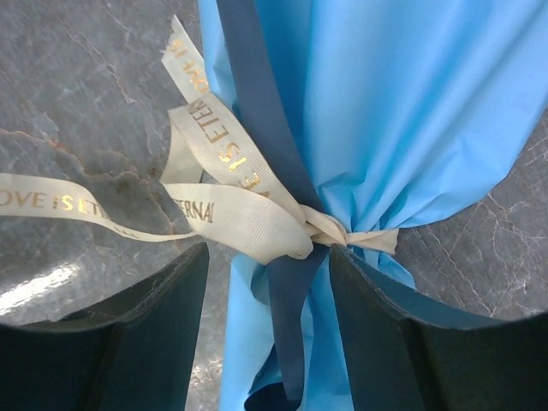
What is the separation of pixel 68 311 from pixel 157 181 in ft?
0.374

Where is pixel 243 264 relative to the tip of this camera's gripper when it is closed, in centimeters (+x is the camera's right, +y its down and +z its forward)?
(-1.3, 1.0, 2.9)

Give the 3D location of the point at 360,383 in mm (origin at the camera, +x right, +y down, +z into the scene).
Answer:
(27, 54, 101)

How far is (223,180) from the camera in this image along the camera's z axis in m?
0.150

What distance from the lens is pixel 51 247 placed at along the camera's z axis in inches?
9.54

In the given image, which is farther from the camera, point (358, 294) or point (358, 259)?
point (358, 259)

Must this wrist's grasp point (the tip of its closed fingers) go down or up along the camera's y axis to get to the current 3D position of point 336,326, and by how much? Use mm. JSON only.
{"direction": "down", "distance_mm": 41}

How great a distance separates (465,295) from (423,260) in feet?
0.105

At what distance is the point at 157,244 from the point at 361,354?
170mm

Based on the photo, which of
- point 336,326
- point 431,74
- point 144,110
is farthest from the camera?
point 144,110

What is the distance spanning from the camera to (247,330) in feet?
0.566

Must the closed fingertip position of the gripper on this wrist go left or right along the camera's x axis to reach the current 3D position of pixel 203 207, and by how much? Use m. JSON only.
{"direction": "left", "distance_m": 0.030}

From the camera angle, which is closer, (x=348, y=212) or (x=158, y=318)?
(x=158, y=318)

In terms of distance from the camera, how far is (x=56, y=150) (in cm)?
24.4

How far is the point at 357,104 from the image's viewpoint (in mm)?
152

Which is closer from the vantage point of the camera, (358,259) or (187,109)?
(358,259)

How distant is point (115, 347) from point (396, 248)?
0.590 ft

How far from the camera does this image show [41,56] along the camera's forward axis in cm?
24.8

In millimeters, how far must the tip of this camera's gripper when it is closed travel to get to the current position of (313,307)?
46

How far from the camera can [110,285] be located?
235mm

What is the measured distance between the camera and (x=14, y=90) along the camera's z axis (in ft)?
0.823

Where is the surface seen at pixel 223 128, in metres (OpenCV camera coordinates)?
(-0.023, -0.036, 0.154)

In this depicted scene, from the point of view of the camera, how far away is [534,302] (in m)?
0.195

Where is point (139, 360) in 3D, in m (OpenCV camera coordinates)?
(-0.029, 0.034, 0.073)

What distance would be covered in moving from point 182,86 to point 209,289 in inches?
5.51

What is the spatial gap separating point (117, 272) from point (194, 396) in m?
0.099

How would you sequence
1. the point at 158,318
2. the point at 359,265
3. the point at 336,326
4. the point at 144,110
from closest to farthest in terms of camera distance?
the point at 158,318 < the point at 359,265 < the point at 336,326 < the point at 144,110
